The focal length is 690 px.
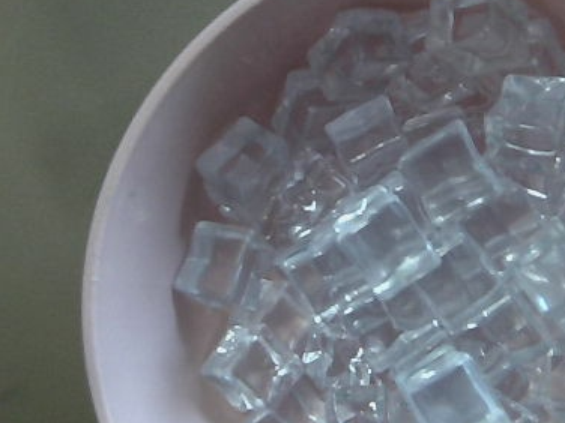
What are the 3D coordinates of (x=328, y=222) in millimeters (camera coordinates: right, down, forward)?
(14, 3, 216)

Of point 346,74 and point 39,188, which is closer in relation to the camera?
point 346,74

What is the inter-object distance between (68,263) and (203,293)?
83 millimetres

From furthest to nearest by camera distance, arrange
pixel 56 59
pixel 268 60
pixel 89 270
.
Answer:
pixel 56 59 > pixel 268 60 > pixel 89 270

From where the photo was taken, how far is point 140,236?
0.204m

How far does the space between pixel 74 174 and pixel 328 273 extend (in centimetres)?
12.5

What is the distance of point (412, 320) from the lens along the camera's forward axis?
217 mm

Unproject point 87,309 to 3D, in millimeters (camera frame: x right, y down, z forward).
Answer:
(-50, 25, 187)

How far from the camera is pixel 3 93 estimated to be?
28.4 centimetres

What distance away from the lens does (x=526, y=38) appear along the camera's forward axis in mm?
206

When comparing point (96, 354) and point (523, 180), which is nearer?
point (96, 354)

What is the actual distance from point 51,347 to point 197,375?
0.293 ft

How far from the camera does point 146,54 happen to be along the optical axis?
10.85 inches

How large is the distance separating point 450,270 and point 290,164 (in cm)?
6.2

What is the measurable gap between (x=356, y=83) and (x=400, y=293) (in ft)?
0.223

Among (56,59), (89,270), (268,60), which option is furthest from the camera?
(56,59)

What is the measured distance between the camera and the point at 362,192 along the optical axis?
0.215m

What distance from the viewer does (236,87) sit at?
0.686 feet

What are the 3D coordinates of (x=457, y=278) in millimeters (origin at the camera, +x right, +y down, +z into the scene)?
(54, 21, 213)

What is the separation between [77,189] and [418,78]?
0.483 ft

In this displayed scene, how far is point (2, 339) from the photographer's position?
0.973ft

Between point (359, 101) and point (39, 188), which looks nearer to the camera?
point (359, 101)

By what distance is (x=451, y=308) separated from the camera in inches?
8.46
